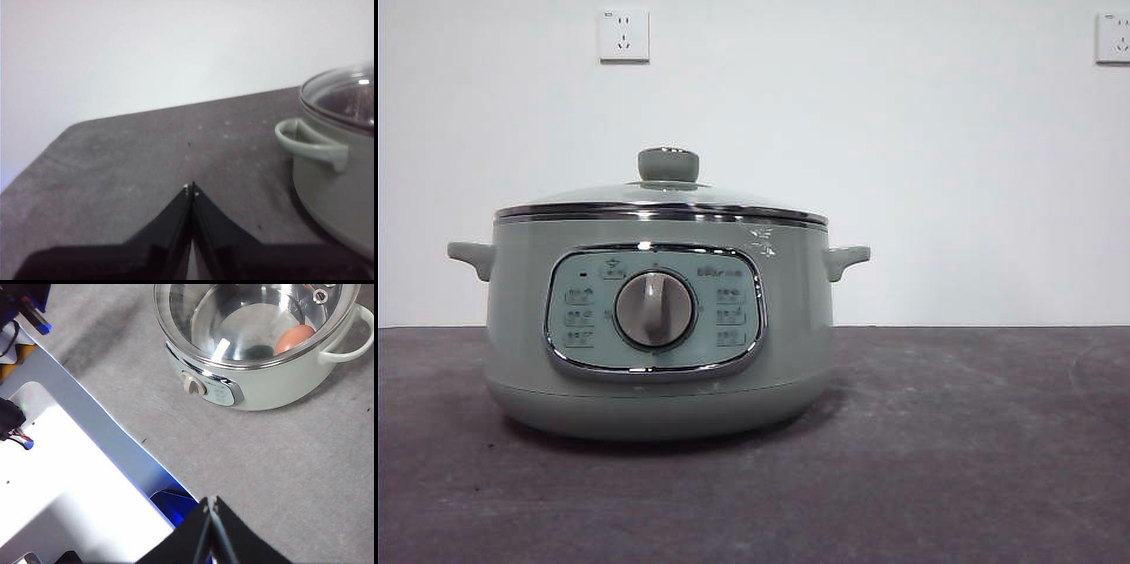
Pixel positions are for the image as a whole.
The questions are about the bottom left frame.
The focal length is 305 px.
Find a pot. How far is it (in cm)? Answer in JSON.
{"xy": [261, 379], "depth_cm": 34.0}
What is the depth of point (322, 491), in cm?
40.5
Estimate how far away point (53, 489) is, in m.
0.47
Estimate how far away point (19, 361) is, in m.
1.45
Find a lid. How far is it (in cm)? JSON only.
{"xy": [256, 311], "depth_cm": 46.1}
